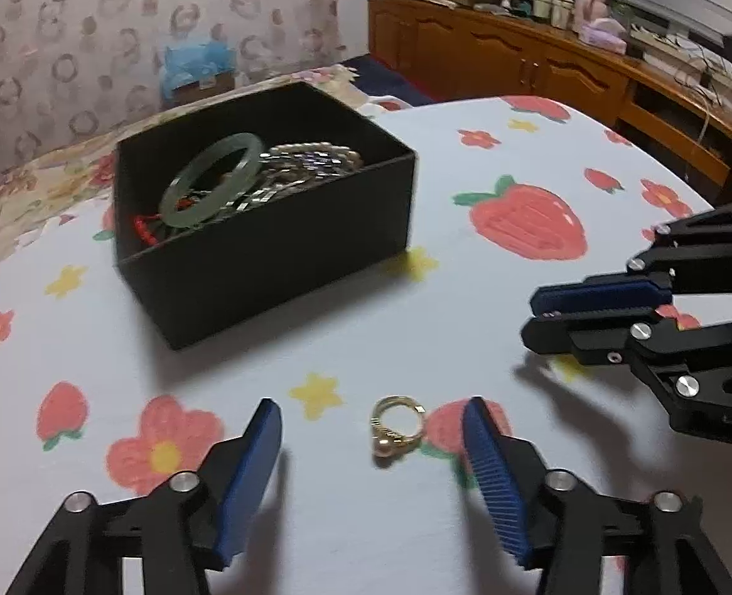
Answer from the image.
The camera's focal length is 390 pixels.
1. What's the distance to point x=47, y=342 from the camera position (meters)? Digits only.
0.161
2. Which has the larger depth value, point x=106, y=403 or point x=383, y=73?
point x=383, y=73
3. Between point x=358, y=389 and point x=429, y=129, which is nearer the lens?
point x=358, y=389
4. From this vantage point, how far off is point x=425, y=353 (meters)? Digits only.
0.160
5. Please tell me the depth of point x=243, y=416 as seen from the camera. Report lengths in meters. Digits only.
0.141
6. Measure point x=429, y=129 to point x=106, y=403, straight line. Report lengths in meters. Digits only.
0.295
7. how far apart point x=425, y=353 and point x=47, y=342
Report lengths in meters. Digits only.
0.204
